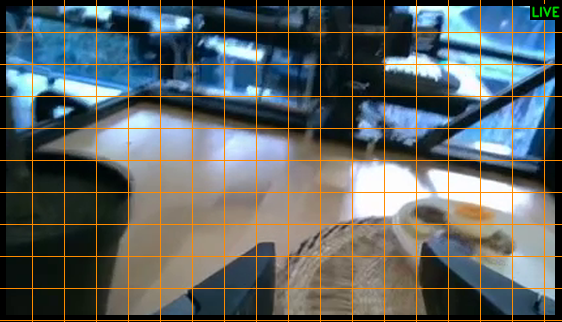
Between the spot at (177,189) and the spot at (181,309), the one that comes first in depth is the spot at (181,309).
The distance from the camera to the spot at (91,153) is 0.560 m.
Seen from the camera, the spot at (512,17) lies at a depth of 3.057 m.
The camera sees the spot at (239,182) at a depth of 0.540 m.
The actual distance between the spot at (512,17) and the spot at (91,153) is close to 3.345 m.
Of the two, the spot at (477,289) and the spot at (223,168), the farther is the spot at (223,168).
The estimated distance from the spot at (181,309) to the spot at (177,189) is 0.447 m.
